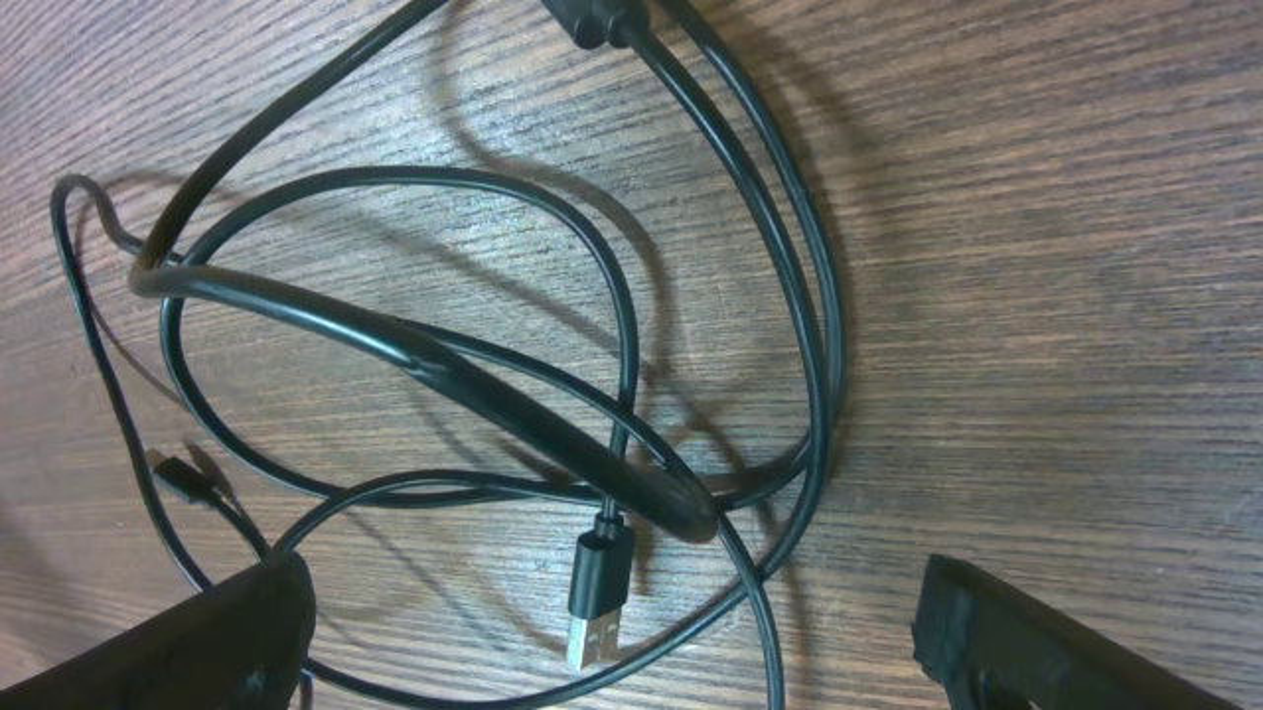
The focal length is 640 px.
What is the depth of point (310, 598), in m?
0.095
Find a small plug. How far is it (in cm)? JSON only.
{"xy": [606, 543], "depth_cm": 12.8}
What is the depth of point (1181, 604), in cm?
9.9
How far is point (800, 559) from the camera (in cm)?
12.5
